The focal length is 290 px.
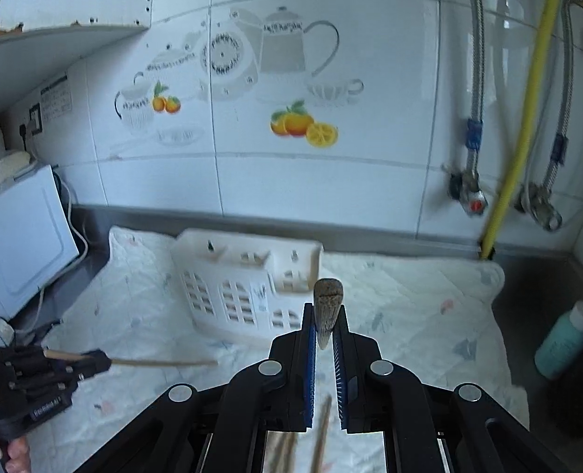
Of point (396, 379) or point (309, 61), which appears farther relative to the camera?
point (309, 61)

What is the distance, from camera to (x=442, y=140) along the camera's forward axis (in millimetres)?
344

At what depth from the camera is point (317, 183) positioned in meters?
0.430

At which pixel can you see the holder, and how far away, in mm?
[246, 283], 328 mm

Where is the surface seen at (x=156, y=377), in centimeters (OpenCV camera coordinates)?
(-19.1, 19.2, 33.3)

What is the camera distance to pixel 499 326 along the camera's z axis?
1.222 feet

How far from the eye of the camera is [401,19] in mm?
277

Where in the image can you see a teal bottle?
[564, 339]

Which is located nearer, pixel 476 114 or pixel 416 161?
pixel 476 114

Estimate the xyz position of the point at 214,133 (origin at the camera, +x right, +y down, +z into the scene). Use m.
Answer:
(-0.127, -0.165, 0.432)

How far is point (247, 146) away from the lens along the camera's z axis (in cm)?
42.8

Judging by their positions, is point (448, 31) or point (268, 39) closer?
point (448, 31)

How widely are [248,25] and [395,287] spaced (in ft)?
1.520

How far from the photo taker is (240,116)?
40.7 centimetres

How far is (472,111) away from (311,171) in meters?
0.246

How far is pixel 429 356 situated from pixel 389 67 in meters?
0.401

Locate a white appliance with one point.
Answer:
[17,232]

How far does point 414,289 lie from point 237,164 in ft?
1.145

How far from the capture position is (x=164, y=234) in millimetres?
530

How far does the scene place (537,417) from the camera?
0.722 ft
